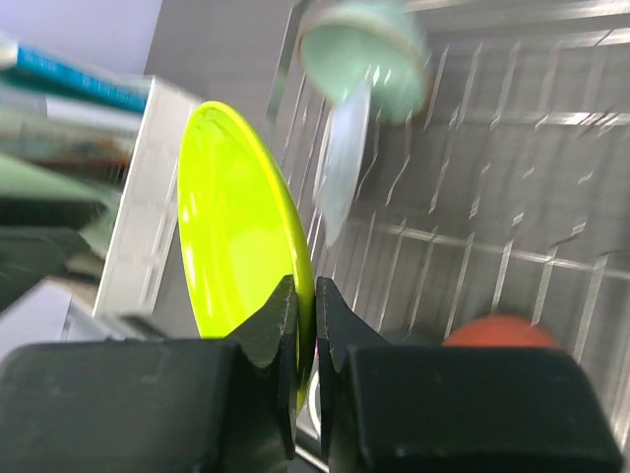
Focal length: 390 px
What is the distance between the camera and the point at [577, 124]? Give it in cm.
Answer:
about 30.3 cm
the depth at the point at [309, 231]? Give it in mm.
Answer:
about 438 mm
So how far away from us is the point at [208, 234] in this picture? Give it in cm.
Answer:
about 23.3 cm
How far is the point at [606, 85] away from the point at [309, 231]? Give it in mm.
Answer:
about 295 mm
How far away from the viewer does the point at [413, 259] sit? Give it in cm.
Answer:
about 36.6 cm
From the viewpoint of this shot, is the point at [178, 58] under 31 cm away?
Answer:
no
